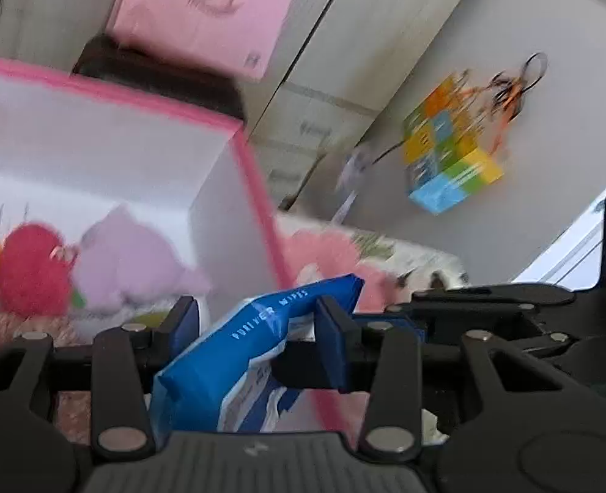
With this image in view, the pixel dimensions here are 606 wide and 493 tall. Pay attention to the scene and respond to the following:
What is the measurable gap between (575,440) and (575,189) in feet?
2.884

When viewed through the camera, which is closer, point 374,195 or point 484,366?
point 484,366

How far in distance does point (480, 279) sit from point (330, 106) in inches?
24.06

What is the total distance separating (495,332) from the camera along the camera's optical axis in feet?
0.657

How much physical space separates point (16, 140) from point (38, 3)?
67.5 centimetres

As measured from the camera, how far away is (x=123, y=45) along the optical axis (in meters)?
0.761

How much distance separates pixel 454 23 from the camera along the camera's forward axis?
110.1 cm

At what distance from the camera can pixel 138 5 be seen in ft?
2.256

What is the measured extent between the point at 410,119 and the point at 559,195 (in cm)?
43.0

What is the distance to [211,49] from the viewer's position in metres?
0.790

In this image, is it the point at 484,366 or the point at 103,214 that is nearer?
the point at 484,366

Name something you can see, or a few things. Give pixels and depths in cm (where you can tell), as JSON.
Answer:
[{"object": "blue wipes pack", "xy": [242, 368]}, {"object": "red plush", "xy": [31, 276], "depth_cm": 22.5}, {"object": "lilac plush", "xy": [132, 263], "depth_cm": 29.7}]

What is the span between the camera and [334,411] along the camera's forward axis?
0.224m

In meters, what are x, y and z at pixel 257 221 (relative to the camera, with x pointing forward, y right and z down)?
(0.305, -0.030, -0.017)

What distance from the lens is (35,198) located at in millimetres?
314

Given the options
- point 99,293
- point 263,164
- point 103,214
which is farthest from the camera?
point 263,164

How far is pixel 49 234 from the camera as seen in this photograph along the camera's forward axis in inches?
9.65

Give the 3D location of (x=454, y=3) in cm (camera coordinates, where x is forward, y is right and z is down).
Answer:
(104.7, 42.3, -63.1)
